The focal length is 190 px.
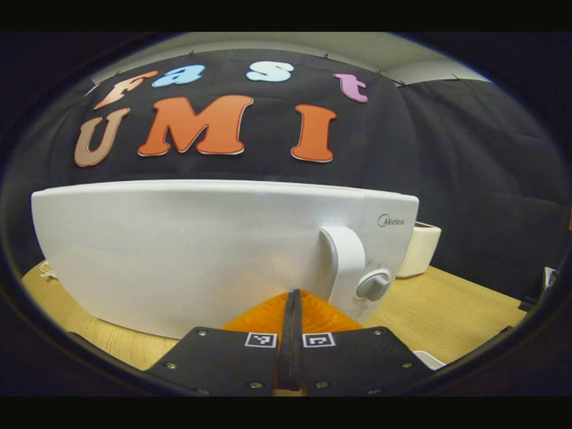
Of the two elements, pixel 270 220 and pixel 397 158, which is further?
pixel 397 158

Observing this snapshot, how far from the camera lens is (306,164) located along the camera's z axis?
61.0 centimetres

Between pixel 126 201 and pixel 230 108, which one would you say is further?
pixel 230 108

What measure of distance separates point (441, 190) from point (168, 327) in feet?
2.907

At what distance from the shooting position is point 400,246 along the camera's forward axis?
14.7 cm

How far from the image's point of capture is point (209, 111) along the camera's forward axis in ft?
1.744

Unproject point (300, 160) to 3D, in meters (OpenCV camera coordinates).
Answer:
(0.047, -0.203, 0.606)

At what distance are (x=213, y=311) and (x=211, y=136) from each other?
1.976ft

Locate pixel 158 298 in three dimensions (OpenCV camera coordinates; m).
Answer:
(-0.108, 0.080, 0.119)

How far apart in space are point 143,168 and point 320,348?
0.736m

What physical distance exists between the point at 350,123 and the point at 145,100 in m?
0.811

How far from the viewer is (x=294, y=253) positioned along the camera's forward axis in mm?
126

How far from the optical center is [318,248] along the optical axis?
128 mm

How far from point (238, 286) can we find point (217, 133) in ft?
1.957

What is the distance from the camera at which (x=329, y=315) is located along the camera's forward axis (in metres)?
0.094

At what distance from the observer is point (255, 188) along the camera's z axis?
4.39 inches

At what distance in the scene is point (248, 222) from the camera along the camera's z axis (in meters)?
0.115

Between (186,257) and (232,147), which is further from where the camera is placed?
(232,147)

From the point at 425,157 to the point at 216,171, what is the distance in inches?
29.86

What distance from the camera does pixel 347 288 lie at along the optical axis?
119 millimetres

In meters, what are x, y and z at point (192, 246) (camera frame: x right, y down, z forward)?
(-0.061, 0.024, 0.112)
